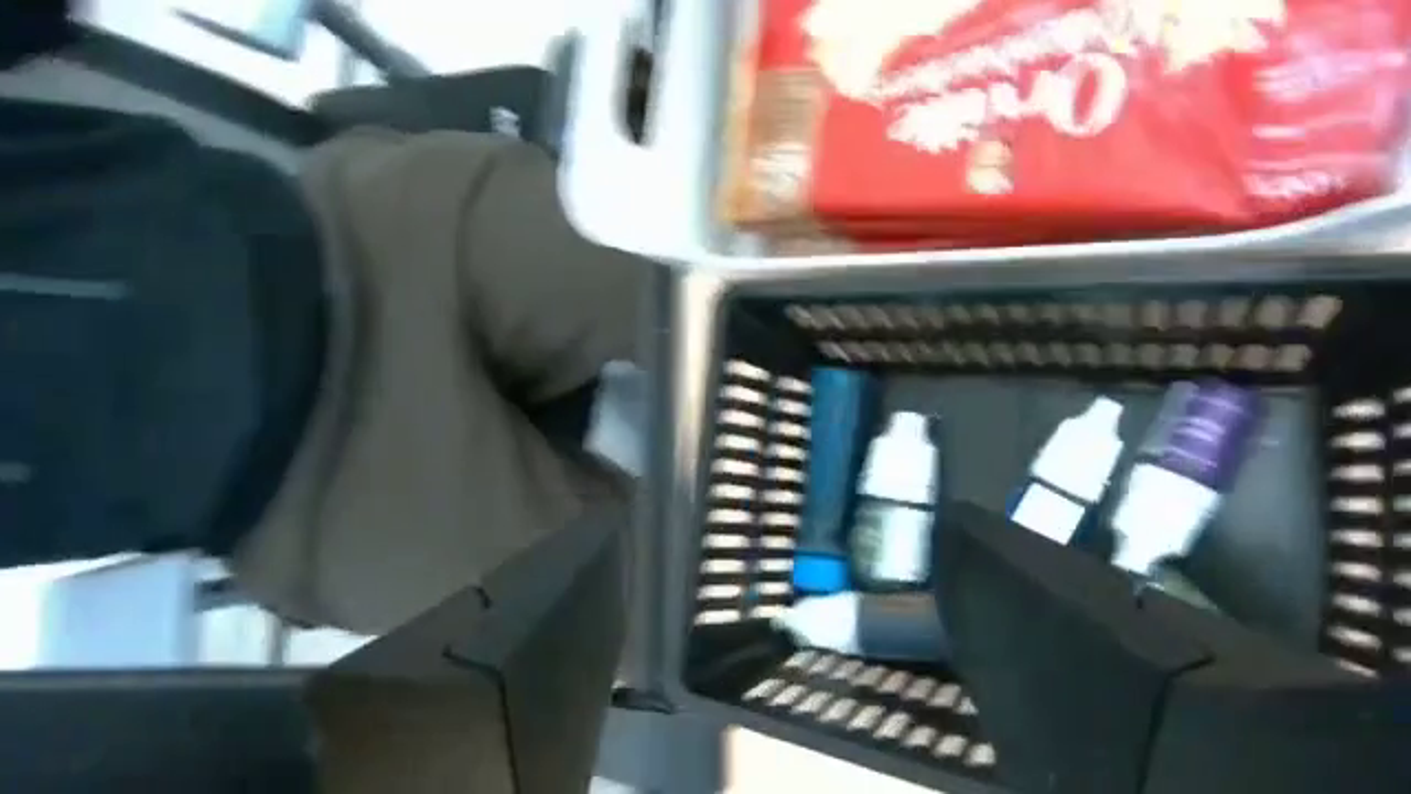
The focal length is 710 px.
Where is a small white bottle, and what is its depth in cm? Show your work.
Pixel: (889, 539)
Edge pixels: (886, 590), (902, 414)
Size in pixels = sqrt((902 - 886)^2 + (590 - 414)^2) = 177 px
Physical size ≈ 5.0 cm
Depth = focal length * physical size / size in pixels = 710 * 5.0 / 177 = 20.1 cm
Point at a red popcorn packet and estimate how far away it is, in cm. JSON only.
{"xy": [982, 122], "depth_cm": 17.7}
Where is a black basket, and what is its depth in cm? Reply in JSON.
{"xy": [1301, 340], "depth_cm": 15.0}
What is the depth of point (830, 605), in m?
0.20
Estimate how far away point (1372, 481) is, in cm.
14.6
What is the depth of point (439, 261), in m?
0.59
